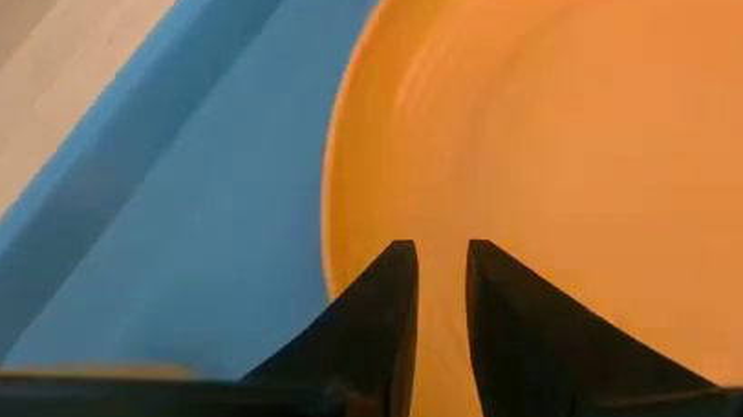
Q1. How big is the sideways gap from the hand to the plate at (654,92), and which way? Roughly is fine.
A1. My estimate is 8 cm to the right.

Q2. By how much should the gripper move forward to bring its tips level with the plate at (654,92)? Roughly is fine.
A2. I'd say 11 cm.

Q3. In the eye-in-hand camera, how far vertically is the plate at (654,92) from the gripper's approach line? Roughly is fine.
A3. Estimate: 1 cm up.

